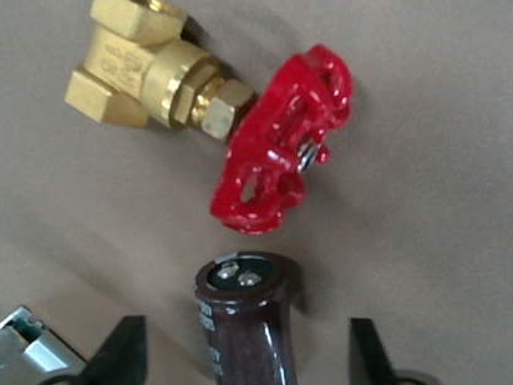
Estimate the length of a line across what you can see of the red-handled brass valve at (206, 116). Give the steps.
Physical size ~ 7.3 cm
Edges: (72, 75), (327, 153)
Size in the image = sqrt((327 - 72)**2 + (153 - 75)**2) = 267 px
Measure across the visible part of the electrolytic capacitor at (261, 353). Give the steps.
Physical size ~ 2.6 cm
Edges: (209, 355), (292, 352)
Size in the image = sqrt((292 - 209)**2 + (355 - 352)**2) = 83 px
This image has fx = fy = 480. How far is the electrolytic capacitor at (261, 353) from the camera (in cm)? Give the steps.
Distance = focal length * physical size / size in the image = 480 * 2.6 / 83 = 15.0 cm
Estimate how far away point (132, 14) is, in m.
0.12
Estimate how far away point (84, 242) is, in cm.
17.4
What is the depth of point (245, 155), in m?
0.10
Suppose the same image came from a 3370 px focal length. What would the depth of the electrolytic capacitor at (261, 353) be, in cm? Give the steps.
Distance = focal length * physical size / size in the image = 3370 * 2.6 / 83 = 105.6 cm
